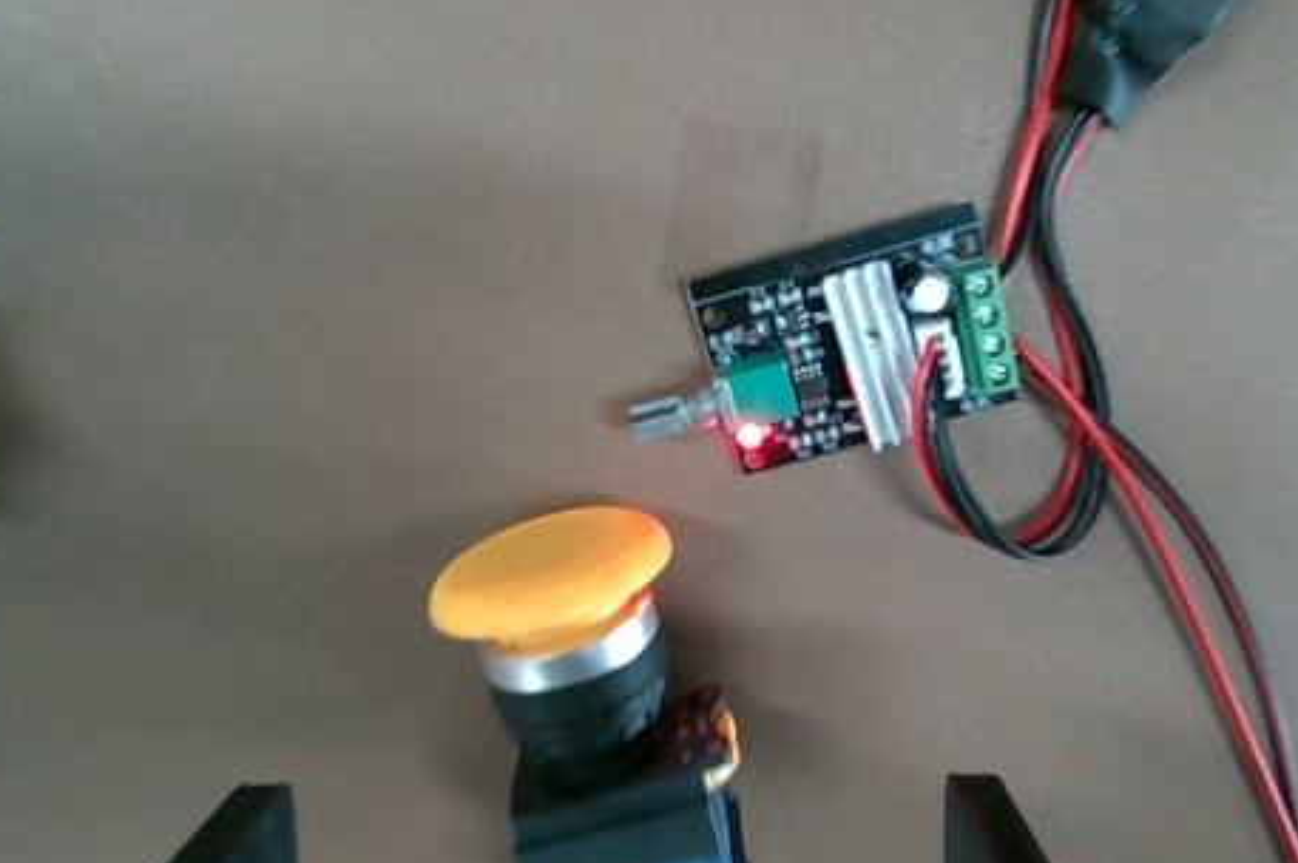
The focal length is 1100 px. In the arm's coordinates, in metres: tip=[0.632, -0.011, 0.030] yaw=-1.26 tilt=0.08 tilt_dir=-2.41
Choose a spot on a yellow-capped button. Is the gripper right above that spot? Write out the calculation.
Yellow-capped button: pixel (589, 759)
Spot straight below the gripper: (628, 772)
Gap right in the image ≈ -0.007 m
Gap up in the image ≈ 0.002 m
Image right, in the arm's axes = (cos(yaw), sin(yaw)) = (cos(-1.26), sin(-1.26)) = (0.306, -0.952)
Image up, in the arm's axes = (-sin(yaw), cos(yaw)) = (0.952, 0.306)
Move = gap right × image right + gap up × image up = -0.007 × (0.306, -0.952) + 0.002 × (0.952, 0.306) = (0.000, 0.007) m
Goal = tip + move = (0.632, -0.011) + (0.000, 0.007) = (0.632, -0.004) m
Length of the move = √(0.000² + 0.007²) = 0.007 m
Lined up (within 0.02 m)? 0.007 < 0.02, so yes
